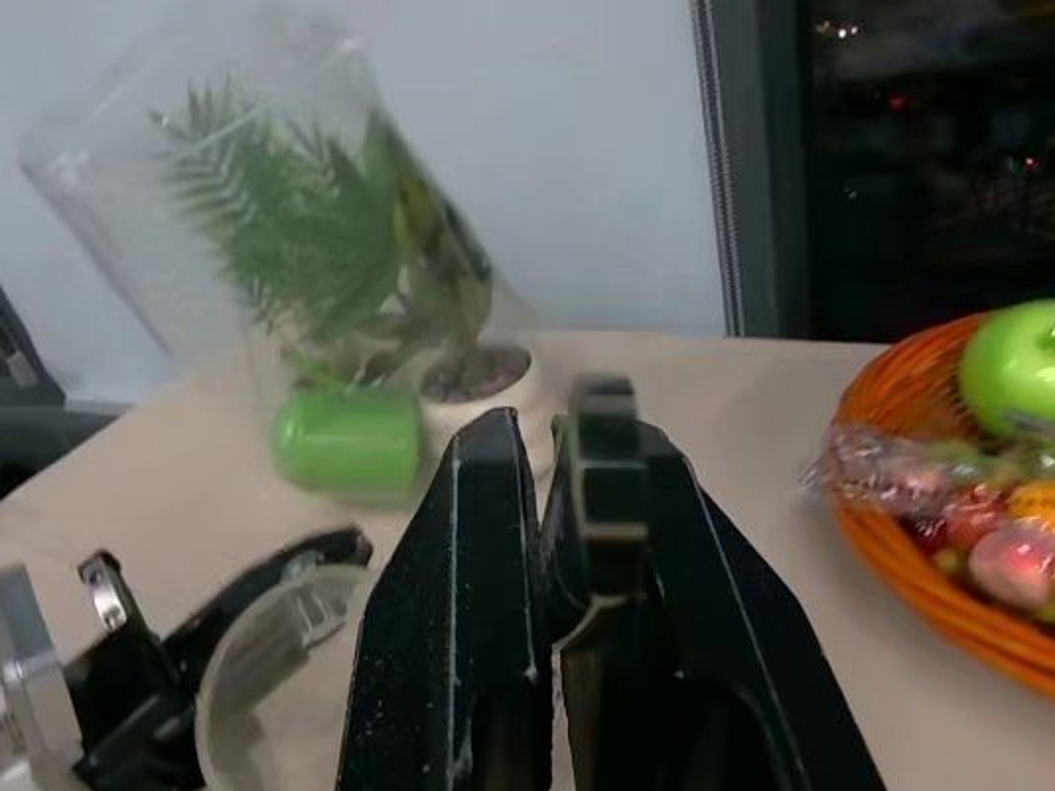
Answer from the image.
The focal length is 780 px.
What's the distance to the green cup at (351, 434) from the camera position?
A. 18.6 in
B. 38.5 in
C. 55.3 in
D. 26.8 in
A
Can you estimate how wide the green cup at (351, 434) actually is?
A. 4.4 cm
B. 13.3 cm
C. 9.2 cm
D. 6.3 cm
C
